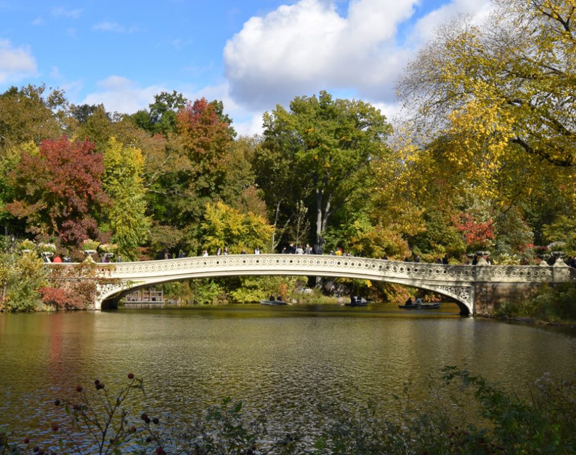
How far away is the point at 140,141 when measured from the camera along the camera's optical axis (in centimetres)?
4325

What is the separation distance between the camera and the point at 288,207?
5006 centimetres

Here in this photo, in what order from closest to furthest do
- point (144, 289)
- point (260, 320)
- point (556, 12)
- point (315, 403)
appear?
1. point (315, 403)
2. point (556, 12)
3. point (260, 320)
4. point (144, 289)

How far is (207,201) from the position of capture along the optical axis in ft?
140

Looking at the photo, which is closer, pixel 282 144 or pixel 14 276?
pixel 14 276

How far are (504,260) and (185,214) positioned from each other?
62.3 ft

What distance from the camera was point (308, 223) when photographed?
46.2 meters

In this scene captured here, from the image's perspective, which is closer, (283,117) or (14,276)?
(14,276)

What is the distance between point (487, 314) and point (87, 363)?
824 inches

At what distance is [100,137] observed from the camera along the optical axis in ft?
136

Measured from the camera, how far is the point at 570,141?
1688 centimetres

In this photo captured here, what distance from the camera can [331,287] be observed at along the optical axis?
46188mm

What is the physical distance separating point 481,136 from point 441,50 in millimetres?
3086

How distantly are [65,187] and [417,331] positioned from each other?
18.9m

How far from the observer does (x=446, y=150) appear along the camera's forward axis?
19.3m

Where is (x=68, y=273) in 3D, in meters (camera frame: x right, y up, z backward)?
(-9.78, -2.04, -31.70)

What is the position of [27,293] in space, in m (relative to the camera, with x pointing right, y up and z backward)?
(-10.81, -2.73, -29.59)

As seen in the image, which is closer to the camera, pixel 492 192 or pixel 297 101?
pixel 492 192

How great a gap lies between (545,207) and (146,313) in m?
27.4

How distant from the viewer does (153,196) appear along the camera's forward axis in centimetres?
4431

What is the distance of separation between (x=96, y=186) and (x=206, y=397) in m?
25.8

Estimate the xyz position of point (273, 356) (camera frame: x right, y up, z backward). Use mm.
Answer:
(-314, -2892, -15930)

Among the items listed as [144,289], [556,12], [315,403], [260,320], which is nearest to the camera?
[315,403]
